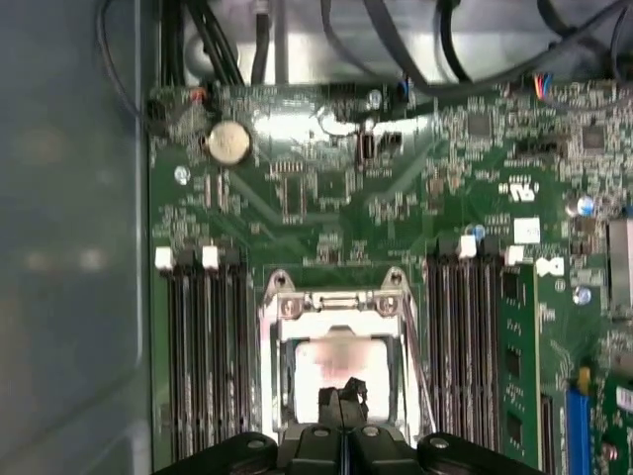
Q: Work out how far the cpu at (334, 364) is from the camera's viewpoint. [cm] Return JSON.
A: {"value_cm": 18.3}
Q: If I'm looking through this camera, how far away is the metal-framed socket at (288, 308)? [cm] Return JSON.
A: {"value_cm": 18.6}
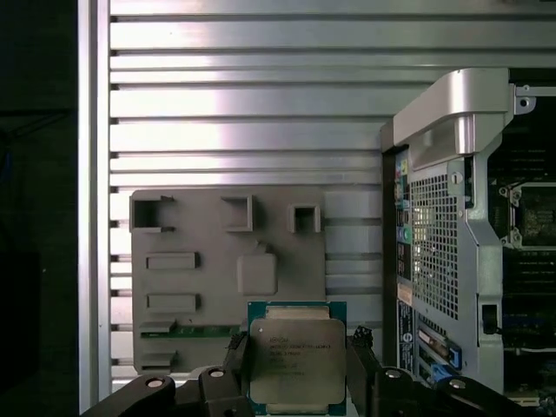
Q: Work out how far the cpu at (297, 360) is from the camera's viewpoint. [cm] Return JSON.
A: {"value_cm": 15.2}
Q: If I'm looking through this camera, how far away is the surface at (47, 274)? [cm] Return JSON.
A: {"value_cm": 122.4}
